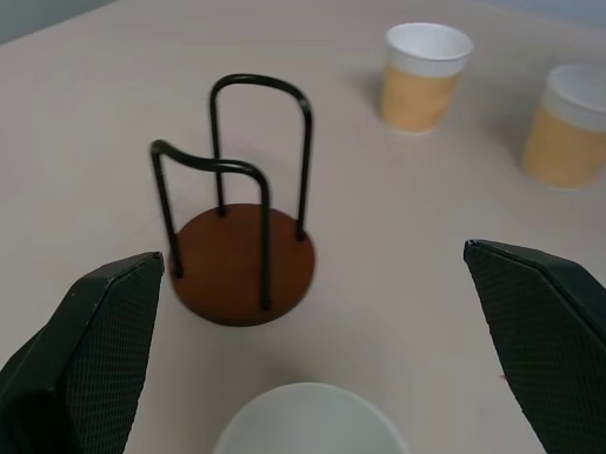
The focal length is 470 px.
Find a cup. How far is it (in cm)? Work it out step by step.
Pixel: (412, 98)
Edges: (422, 132), (430, 24)
Size in the image = sqrt((430 - 422)^2 + (132 - 24)^2) = 108 px
Real size: about 10.0 cm
Depth = focal length * real size / size in the image = 470 * 10.0 / 108 = 43.5 cm
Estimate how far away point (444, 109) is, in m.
0.420
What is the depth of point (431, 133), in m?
0.432
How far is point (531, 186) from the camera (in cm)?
37.8
